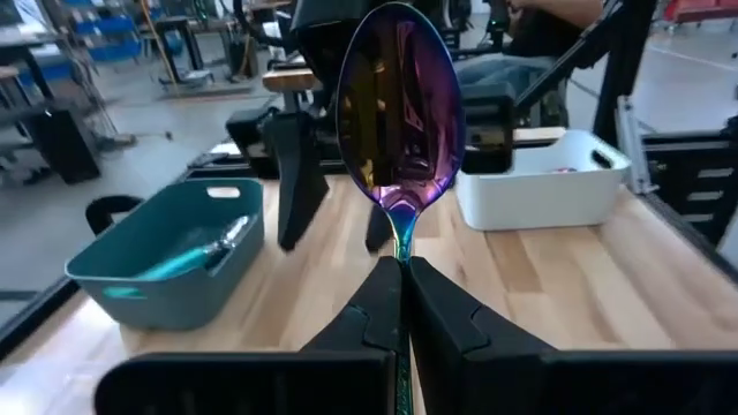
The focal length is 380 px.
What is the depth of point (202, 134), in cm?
371.0
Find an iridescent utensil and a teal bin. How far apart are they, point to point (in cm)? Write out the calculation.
Iridescent utensil: pixel (400, 126), depth ≈ 10.8 cm
Teal bin: pixel (182, 218), depth ≈ 51.7 cm
Offset in the image plane ≈ 27.3 cm
Depth offset = 51.7 − 10.8 = 40.9 cm
Distance = √(offset in the image plane² + depth offset²) = √(27.3² + 40.9²) = 49.2 cm
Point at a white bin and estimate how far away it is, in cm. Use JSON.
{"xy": [536, 196], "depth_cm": 44.4}
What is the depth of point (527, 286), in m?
0.394
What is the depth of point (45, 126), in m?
2.809
